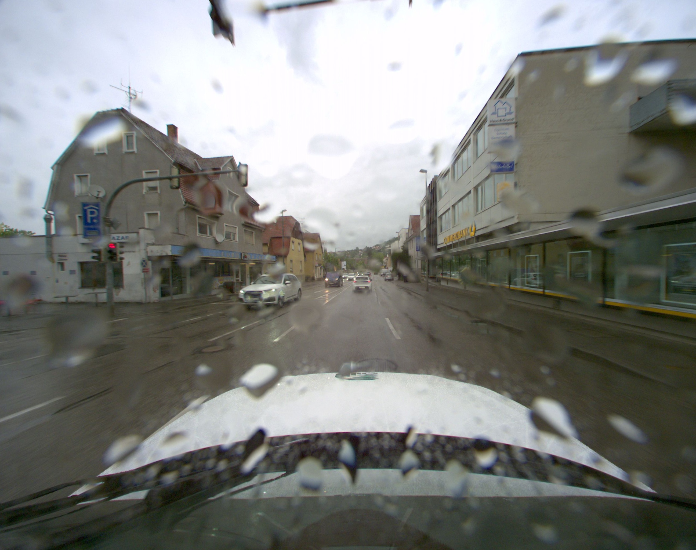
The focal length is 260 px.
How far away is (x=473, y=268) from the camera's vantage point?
65.7 ft

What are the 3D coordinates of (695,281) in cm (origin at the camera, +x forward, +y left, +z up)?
(521, -686, -16)

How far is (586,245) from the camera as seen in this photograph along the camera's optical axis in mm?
9121

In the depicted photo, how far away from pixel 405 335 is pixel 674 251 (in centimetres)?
683

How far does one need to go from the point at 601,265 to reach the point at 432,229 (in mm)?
21222

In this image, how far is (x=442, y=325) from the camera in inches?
314

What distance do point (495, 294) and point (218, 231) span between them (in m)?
21.1

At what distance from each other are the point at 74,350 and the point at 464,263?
2690 cm

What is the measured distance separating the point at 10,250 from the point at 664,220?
96.5 feet

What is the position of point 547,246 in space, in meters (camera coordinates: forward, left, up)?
(11.17, -8.34, 1.15)

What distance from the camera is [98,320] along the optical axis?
1025cm

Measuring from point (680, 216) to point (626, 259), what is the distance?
1.98 m

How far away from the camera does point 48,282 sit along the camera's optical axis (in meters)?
15.7

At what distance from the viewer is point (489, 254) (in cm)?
1665

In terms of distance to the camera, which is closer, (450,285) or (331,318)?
(331,318)

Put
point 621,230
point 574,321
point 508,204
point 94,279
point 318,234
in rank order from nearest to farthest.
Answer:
point 621,230
point 574,321
point 508,204
point 94,279
point 318,234

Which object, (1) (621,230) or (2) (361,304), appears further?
(2) (361,304)

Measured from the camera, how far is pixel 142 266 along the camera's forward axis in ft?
48.2

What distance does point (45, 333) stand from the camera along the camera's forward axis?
8.22 m

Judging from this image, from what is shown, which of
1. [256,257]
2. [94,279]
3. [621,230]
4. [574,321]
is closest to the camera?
[621,230]

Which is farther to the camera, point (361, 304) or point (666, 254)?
point (361, 304)

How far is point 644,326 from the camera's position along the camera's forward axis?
635 cm

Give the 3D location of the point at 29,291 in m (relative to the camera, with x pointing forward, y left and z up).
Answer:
(15.95, 19.81, -1.07)
